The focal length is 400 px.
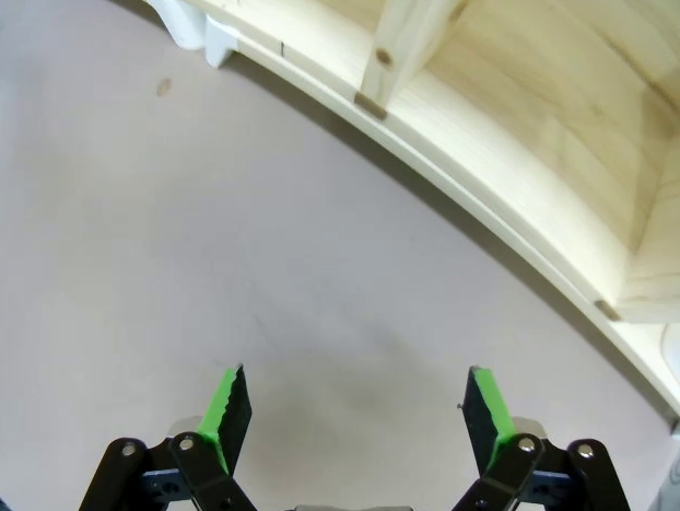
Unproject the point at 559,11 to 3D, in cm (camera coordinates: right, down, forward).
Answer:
(16.8, -18.9, 23.0)

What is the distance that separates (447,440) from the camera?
0.803 ft

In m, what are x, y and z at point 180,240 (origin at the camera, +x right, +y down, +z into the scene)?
(-0.105, -0.011, 0.248)

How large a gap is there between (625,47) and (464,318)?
0.248 metres

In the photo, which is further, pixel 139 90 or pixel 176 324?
pixel 139 90

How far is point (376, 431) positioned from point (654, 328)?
0.708 ft

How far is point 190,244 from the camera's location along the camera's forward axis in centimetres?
24.8

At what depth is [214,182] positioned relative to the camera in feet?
0.841

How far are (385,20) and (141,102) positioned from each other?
0.205 meters

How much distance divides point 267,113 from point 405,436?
243mm

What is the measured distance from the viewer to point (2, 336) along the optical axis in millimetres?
218

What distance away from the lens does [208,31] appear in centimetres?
23.7

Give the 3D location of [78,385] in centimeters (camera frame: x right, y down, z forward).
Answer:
(-18.2, 8.9, 22.2)

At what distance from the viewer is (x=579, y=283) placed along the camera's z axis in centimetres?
20.9

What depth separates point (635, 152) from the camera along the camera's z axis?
22.0 centimetres

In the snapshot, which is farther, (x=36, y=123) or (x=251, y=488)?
(x=36, y=123)

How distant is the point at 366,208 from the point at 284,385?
128 millimetres

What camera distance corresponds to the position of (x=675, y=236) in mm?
177

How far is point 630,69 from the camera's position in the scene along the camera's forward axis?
0.741 feet

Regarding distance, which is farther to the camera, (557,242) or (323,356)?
(323,356)

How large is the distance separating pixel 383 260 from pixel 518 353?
0.397 ft

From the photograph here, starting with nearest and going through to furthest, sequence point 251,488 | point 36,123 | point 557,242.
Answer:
point 557,242
point 251,488
point 36,123

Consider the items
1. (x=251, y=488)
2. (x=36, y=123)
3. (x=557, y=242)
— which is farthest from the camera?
(x=36, y=123)
